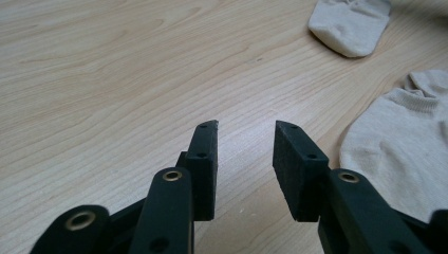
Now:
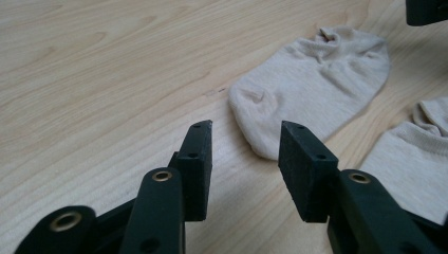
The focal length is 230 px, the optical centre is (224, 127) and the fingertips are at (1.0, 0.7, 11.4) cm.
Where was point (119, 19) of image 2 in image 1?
[172, 10]
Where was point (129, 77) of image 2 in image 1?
[186, 51]
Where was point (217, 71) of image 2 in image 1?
[254, 46]
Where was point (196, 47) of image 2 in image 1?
[235, 29]
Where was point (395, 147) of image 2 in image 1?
[386, 107]
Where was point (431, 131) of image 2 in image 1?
[416, 94]
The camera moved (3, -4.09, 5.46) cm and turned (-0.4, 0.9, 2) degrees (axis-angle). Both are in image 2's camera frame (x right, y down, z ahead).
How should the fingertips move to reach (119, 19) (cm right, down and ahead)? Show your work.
Same point in image 1: (172, 10)
Lens distortion: small
With the camera's turn undone = (172, 10) rotated by (0.4, -0.9, -2) degrees = (164, 9)
Disparity in x = 164 - 119 = 45 px
Pixels from centre = 164 - 224 = -60 px
Depth = (focal length × move right - pixels from centre × move ahead) / disparity = (230 × 3 - (-60) × 5.46) / 45 = (690 - (-327.6)) / 45 = 1017.6 / 45 = 22.6 cm
Right of the camera = (x - centre x) × depth / focal length = (119 - 224) × 22.6 / 230 = -10.3 cm
Down from the camera = (y - centre y) × depth / focal length = (19 - 127) × 22.6 / 230 = -10.6 cm
Offset = (right, down, depth) - fingertips = (-10.3, -10.6, 22.6) - (1.0, 0.7, 11.4) = (-11.3, -11.3, 11.2) cm
Between the fingers? no
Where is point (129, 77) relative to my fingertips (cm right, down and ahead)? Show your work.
Same point in image 1: (186, 51)
Lens distortion: small
With the camera's turn undone = (186, 51) rotated by (0.4, -0.9, -2) degrees = (180, 50)
Disparity in x = 180 - 129 = 51 px
Pixels from centre = 180 - 224 = -44 px
Depth = (focal length × move right - pixels from centre × move ahead) / disparity = (230 × 3 - (-44) × 5.46) / 51 = (690 - (-240.24)) / 51 = 930.24 / 51 = 18.2 cm
Right of the camera = (x - centre x) × depth / focal length = (129 - 224) × 18.2 / 230 = -7.5 cm
Down from the camera = (y - centre y) × depth / focal length = (77 - 127) × 18.2 / 230 = -4.0 cm
Offset = (right, down, depth) - fingertips = (-7.5, -4.0, 18.2) - (1.0, 0.7, 11.4) = (-8.5, -4.7, 6.8) cm
Between the fingers? no
